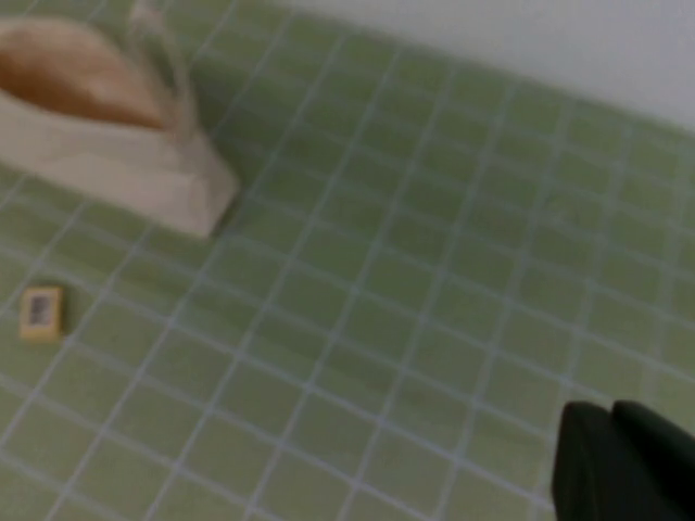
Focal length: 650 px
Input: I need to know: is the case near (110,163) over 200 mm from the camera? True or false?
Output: True.
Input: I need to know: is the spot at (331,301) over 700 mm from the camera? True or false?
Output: False.
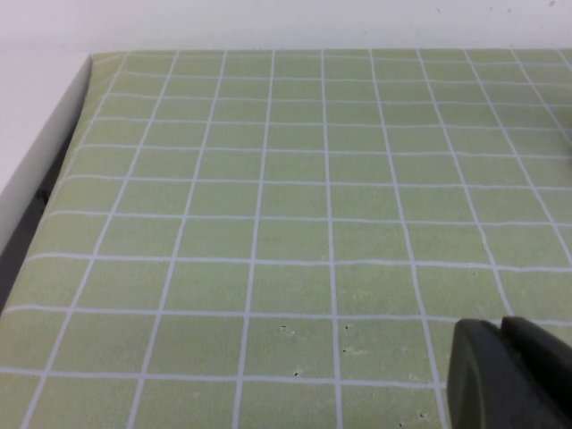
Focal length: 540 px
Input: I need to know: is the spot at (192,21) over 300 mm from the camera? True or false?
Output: True.
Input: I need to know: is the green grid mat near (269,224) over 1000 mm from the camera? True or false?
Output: False.
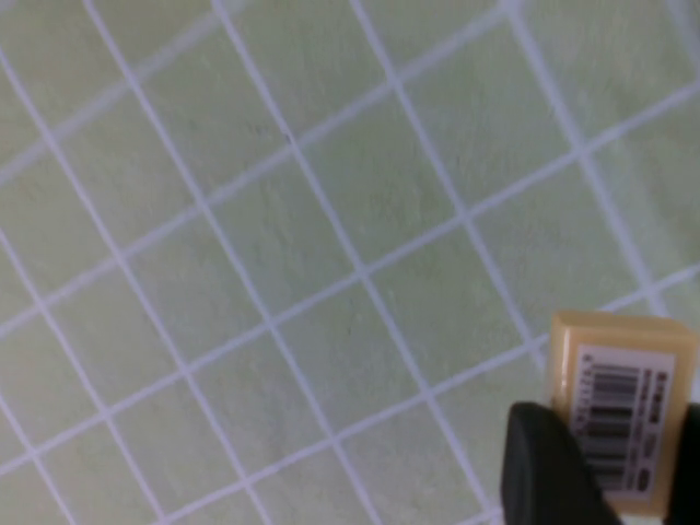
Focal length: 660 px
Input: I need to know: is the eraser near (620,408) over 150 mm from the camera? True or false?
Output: False.
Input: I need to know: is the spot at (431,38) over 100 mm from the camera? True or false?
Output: True.
